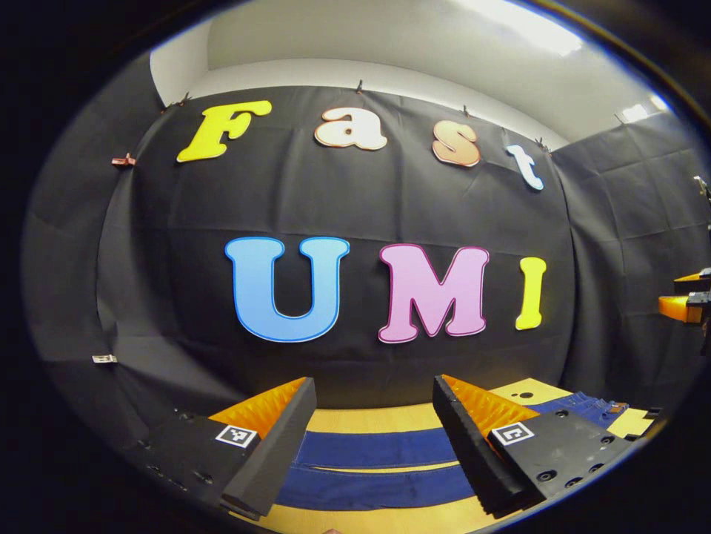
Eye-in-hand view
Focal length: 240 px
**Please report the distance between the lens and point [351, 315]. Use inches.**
24.2 inches

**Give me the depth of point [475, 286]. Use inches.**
25.3 inches

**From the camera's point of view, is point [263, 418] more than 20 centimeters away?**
No

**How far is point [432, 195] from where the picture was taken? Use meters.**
0.675 meters

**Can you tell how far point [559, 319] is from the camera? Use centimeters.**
68.1 centimeters

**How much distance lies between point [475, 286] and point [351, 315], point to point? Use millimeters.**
381 millimeters

